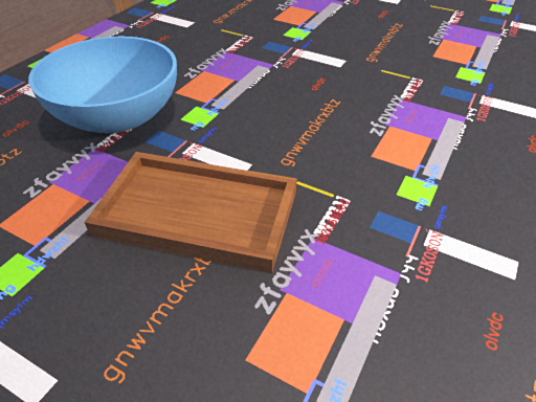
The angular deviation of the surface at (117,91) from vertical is 52°.
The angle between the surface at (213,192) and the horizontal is 0°.
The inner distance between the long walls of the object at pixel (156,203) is 0.063 m.
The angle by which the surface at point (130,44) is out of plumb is 8°.
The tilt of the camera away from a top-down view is 45°.
